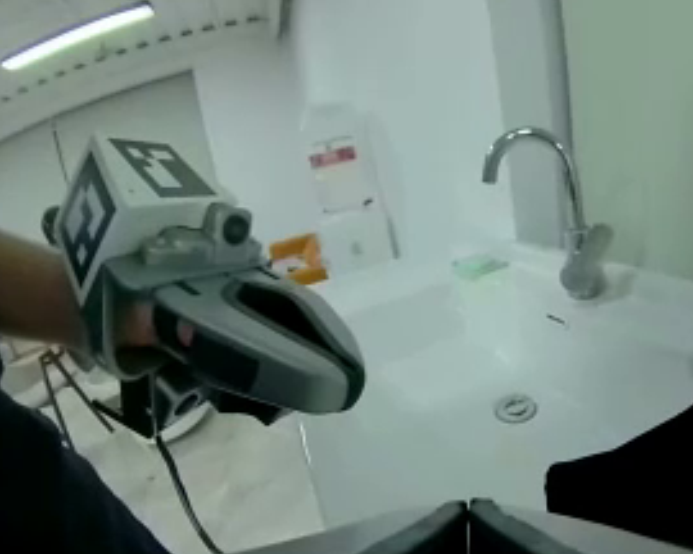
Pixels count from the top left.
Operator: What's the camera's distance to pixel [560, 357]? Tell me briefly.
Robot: I'd estimate 50.1 cm.
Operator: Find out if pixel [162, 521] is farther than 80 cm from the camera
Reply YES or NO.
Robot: YES
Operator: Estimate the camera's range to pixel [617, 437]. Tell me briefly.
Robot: It's 38.5 cm away.
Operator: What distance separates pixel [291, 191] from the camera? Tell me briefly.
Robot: Estimated at 435.7 cm.
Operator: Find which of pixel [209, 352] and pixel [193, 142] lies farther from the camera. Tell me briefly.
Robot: Pixel [193, 142], by depth.
